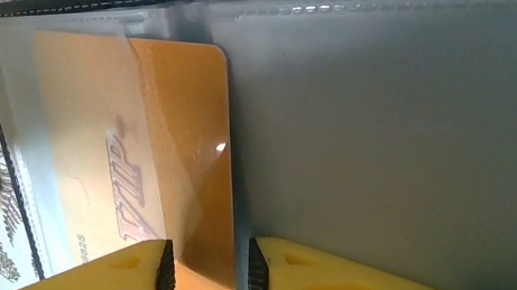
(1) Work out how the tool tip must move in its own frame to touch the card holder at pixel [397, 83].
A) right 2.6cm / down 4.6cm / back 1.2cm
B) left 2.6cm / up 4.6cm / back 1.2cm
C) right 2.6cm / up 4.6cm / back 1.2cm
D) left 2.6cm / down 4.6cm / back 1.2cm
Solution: C
